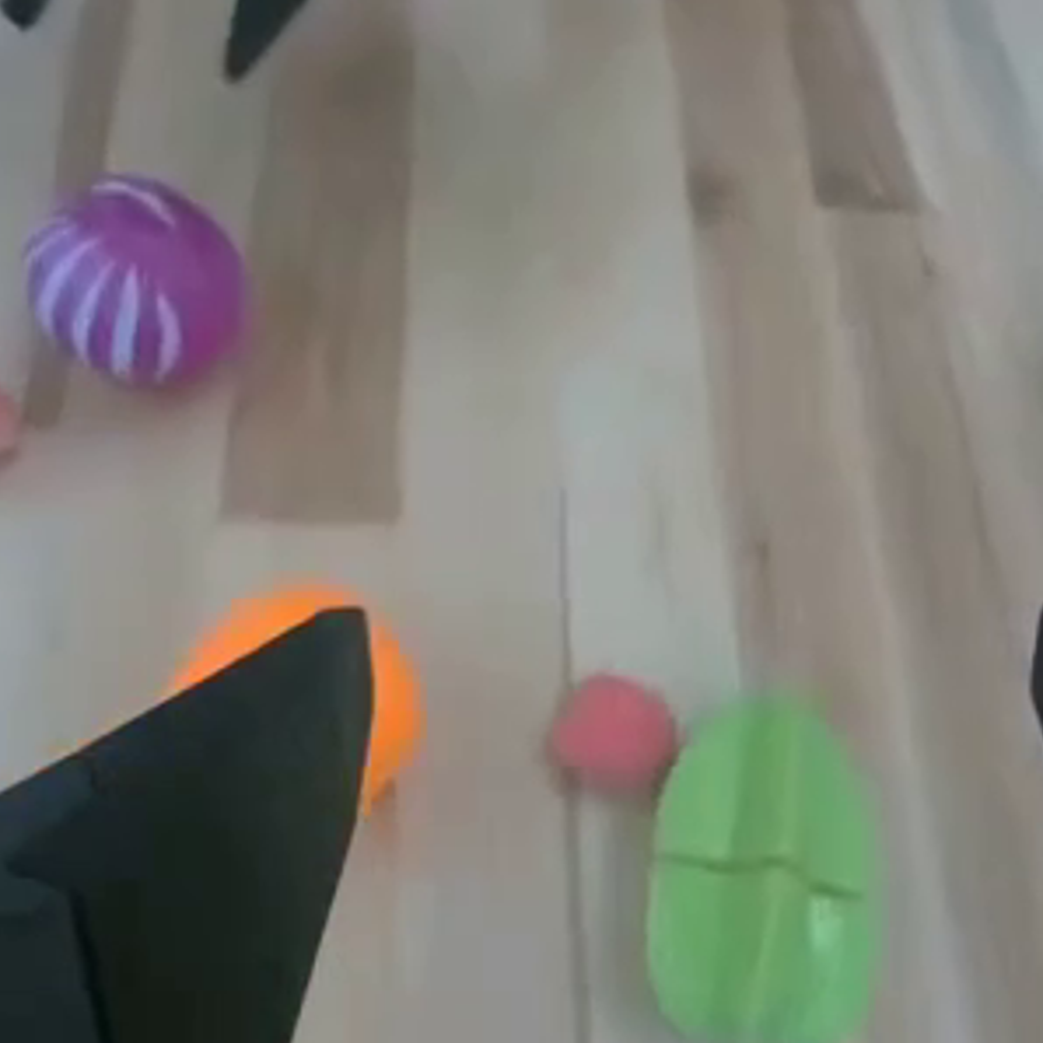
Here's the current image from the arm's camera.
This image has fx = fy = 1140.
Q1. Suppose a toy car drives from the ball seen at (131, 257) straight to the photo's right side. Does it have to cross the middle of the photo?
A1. yes

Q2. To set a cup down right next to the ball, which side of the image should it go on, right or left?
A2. left

